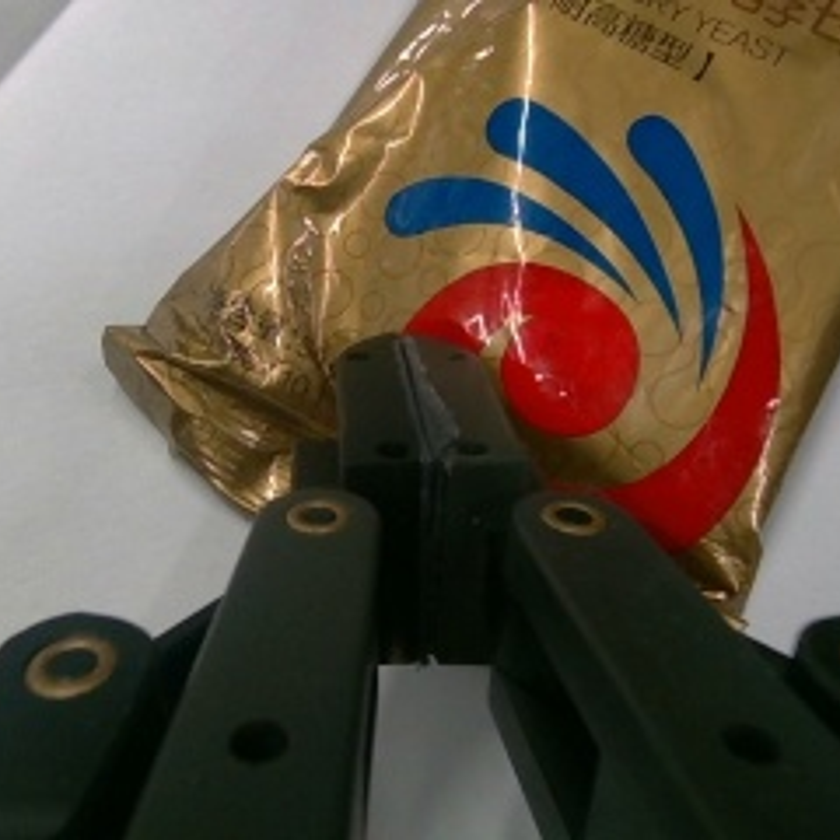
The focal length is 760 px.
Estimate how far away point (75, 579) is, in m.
0.111
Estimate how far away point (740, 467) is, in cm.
8.7
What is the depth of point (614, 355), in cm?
8.9
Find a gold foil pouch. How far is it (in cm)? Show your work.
Position in the image: (593, 190)
Edges: (333, 128), (837, 348)
Apparent size = sqrt((837 - 333)**2 + (348 - 128)**2) = 550 px
Real size ~ 6.8 cm
Distance from the camera = focal length * real size / apparent size = 760 * 6.8 / 550 = 9.4 cm
